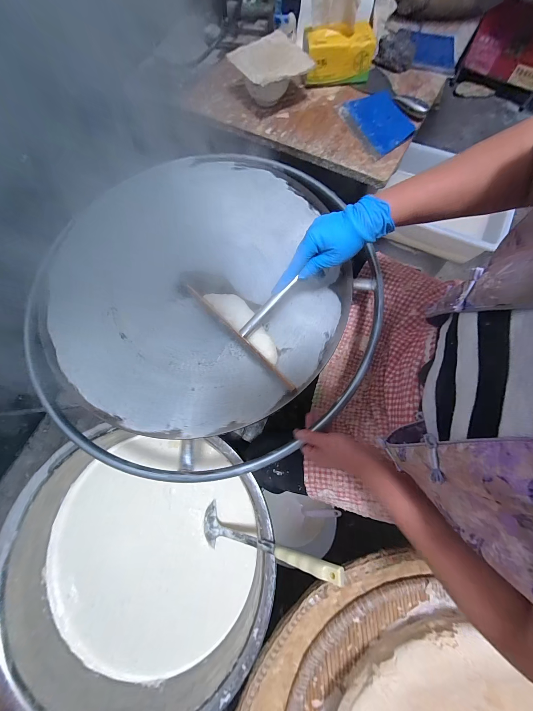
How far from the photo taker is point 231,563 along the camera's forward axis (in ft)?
1.86

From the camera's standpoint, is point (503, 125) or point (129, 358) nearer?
point (129, 358)

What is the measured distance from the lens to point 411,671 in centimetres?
39.3

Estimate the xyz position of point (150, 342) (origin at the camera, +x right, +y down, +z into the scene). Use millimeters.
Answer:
(-204, -23, 450)

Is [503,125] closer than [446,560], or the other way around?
[446,560]

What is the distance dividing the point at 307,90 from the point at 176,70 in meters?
0.36

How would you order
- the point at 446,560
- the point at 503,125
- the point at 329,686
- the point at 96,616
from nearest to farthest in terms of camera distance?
1. the point at 446,560
2. the point at 329,686
3. the point at 96,616
4. the point at 503,125

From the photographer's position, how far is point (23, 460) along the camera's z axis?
3.215 ft

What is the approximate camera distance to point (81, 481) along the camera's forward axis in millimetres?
618

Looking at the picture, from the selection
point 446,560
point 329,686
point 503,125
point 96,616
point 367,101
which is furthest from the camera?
point 503,125

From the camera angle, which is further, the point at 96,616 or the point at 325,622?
the point at 96,616

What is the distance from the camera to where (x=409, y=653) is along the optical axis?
398 mm

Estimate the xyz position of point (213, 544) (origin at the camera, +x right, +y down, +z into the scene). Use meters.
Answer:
(-0.118, 0.419, 0.568)

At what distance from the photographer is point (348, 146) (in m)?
0.58

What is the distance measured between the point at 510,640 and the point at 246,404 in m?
0.37

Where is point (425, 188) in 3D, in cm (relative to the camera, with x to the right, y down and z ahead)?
(20.2, -21.2, 32.4)

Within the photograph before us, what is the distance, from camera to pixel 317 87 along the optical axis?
0.65 meters

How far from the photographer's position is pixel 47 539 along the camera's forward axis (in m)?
0.59

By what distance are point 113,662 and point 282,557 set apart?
42.8 centimetres

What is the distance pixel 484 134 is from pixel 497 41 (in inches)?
15.69

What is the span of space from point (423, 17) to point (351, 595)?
4.550 ft

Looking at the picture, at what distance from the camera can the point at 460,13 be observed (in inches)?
26.90

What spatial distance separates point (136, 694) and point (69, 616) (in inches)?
7.93
